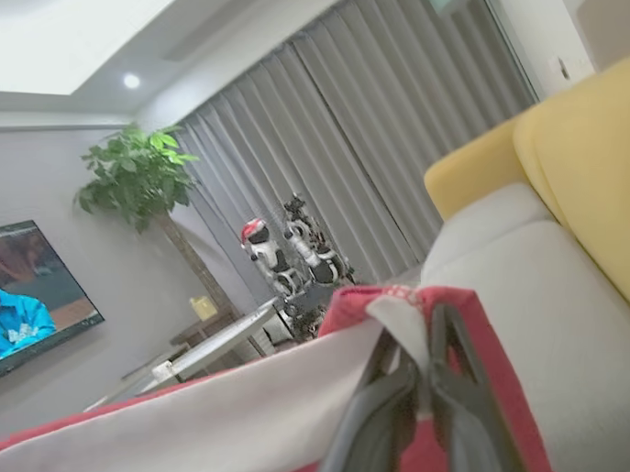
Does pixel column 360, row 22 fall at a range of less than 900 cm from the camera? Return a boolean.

true

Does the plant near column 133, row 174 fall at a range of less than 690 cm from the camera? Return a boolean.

true

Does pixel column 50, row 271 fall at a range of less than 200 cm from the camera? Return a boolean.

false

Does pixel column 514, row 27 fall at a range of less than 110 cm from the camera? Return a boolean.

false

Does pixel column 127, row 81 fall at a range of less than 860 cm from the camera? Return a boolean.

true

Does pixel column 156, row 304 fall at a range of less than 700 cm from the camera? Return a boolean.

true

